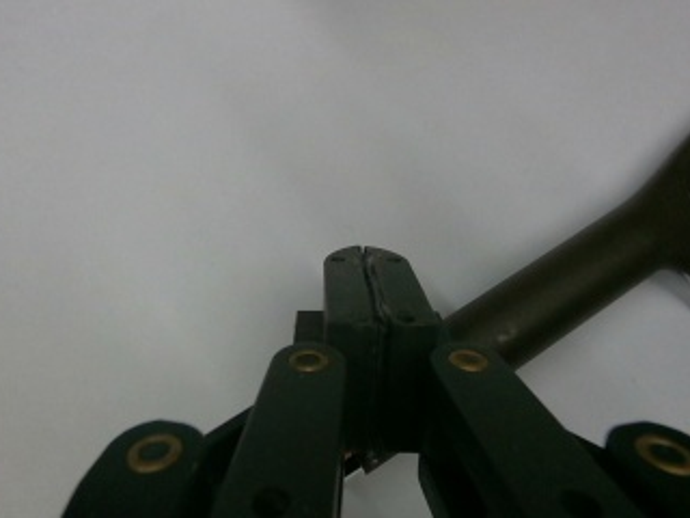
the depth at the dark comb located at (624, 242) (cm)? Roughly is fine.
11 cm
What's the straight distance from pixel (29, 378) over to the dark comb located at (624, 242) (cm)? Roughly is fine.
14 cm
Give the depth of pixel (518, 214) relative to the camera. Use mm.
131 mm
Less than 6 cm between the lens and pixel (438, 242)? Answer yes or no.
no
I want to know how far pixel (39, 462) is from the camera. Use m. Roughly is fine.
0.11 m
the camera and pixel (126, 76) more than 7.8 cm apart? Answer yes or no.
yes
